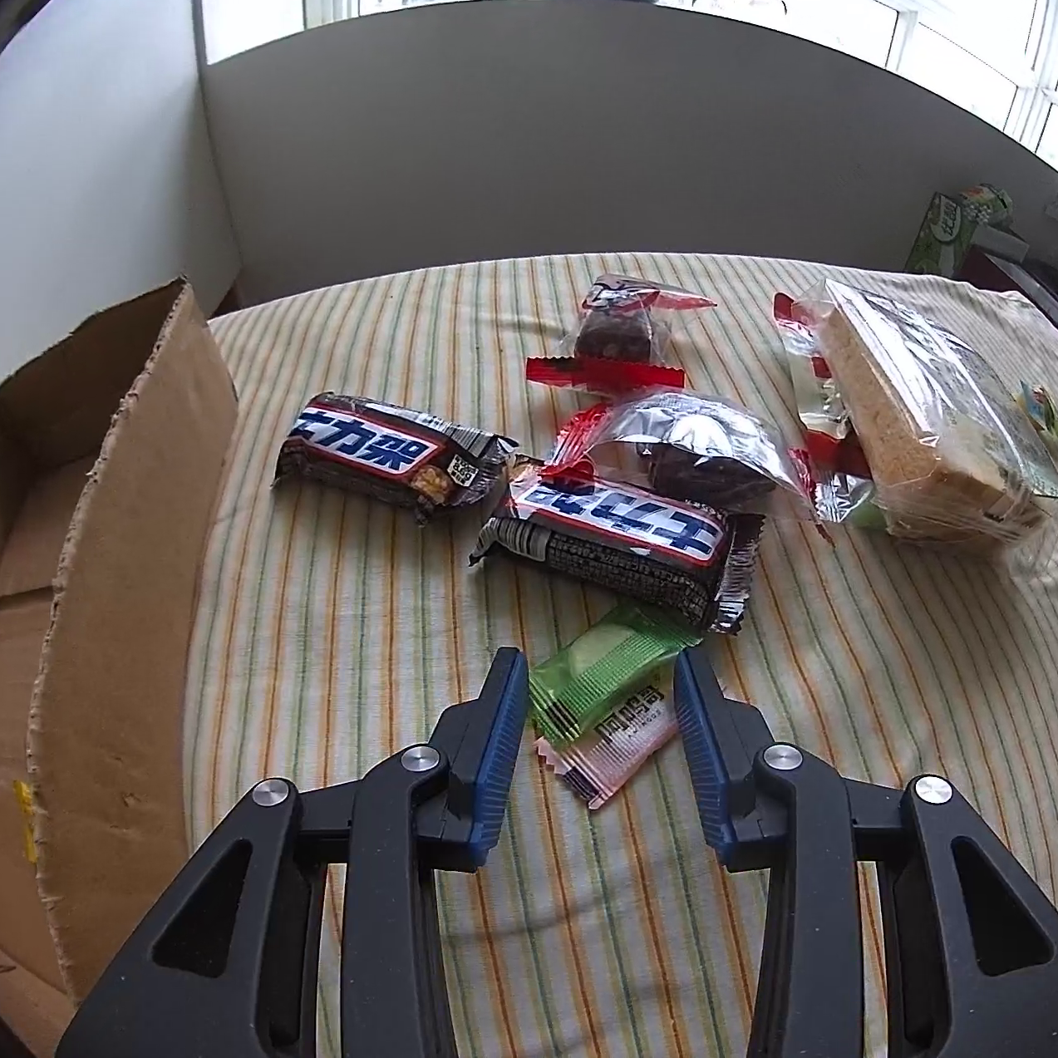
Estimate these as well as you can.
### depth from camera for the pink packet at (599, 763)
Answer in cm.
Around 11.4 cm.

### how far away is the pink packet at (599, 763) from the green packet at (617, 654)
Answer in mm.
Roughly 28 mm in a straight line.

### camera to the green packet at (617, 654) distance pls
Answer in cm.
Estimated at 12.7 cm.

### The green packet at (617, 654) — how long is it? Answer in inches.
Estimated 1.8 in.

